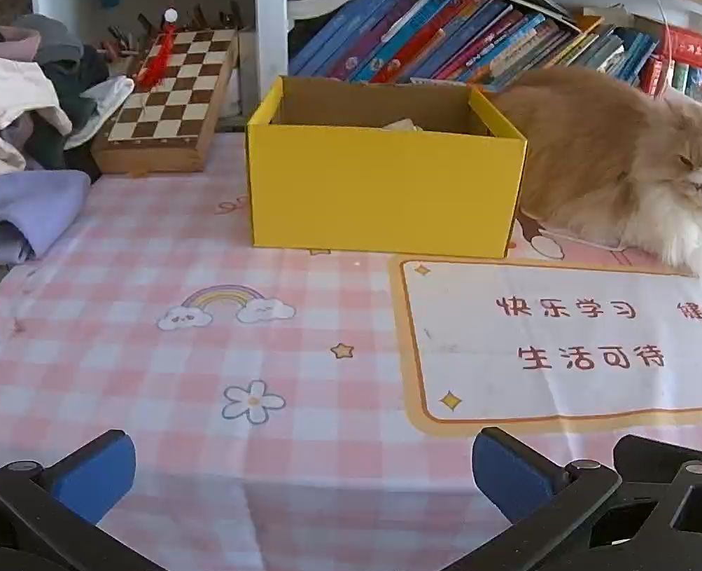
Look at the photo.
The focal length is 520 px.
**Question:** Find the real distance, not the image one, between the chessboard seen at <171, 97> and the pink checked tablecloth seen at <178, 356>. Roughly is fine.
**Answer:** Estimated: 17 inches.

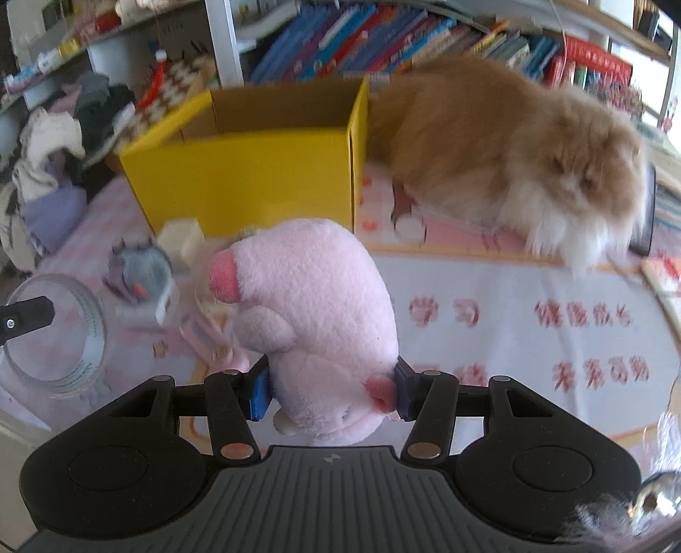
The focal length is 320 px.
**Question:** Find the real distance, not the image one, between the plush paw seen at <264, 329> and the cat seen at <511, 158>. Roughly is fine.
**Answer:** Estimated: 12 inches.

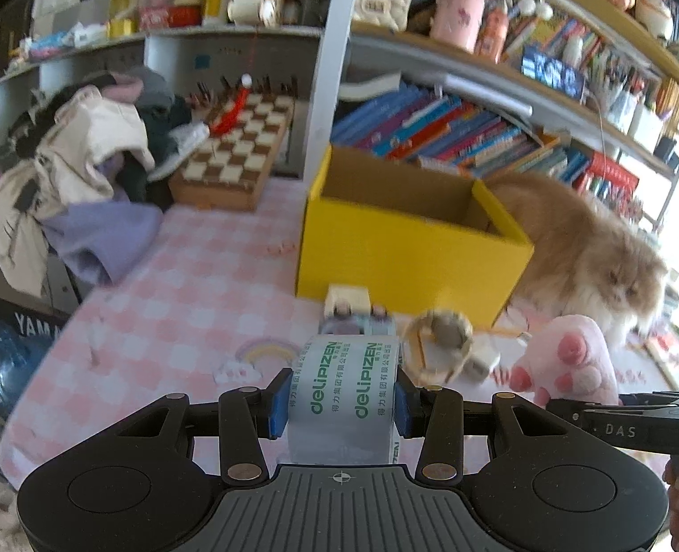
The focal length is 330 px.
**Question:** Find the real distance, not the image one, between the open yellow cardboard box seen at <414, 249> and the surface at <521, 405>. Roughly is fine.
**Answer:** Estimated: 10 inches.

